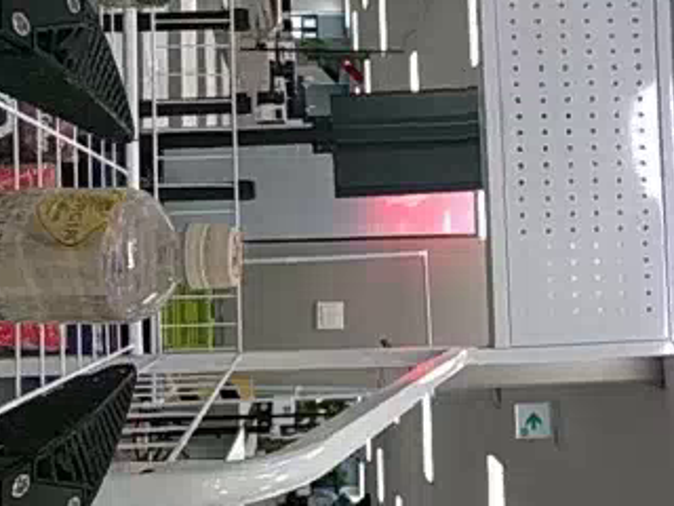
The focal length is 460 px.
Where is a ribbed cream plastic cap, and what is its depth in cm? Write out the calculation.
Location: (213, 241)
Opposite edges: (212, 224), (212, 287)
Span in pixels = 287 − 224 = 63 px
Physical span ≈ 2.9 cm
Distance = focal length × physical span / span in pixels = 460 × 2.9 / 63 = 21.2 cm
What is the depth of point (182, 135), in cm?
134.4
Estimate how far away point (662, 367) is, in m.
2.023
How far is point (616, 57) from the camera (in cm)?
44.7
